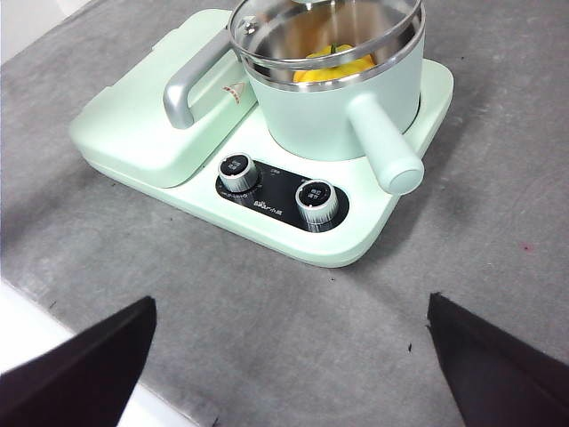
The move that takes the tool tip to the lid @ x=276, y=33, in its own frame, is 0.01m left, 0.09m up and 0.30m forward.
